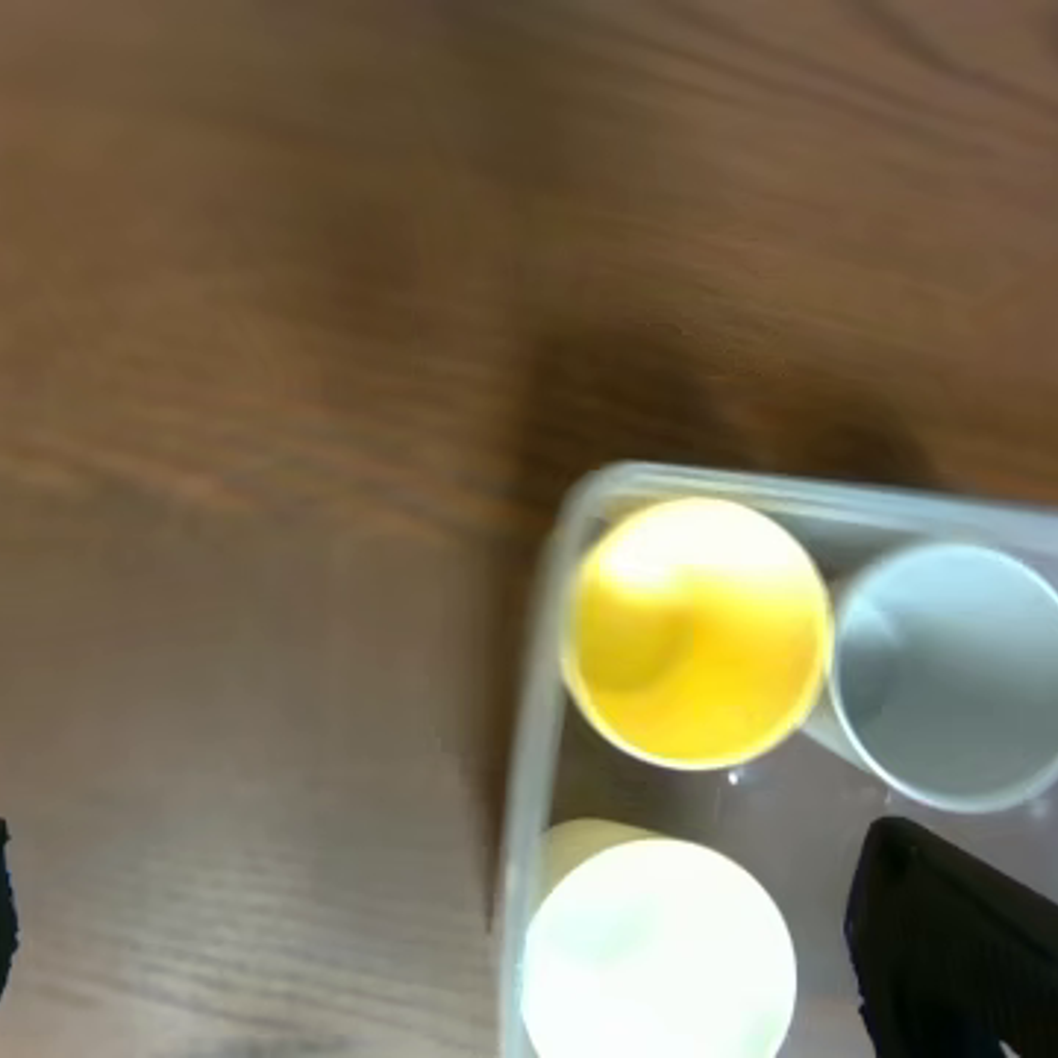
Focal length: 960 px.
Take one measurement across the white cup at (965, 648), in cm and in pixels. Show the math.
Physical span: about 7.7 cm
Endpoints: (928, 802), (990, 551)
Apparent span = sqrt((990 - 928)^2 + (802 - 551)^2) = 259 px
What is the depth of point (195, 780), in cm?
34.4
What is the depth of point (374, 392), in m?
0.359
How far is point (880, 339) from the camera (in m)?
0.375
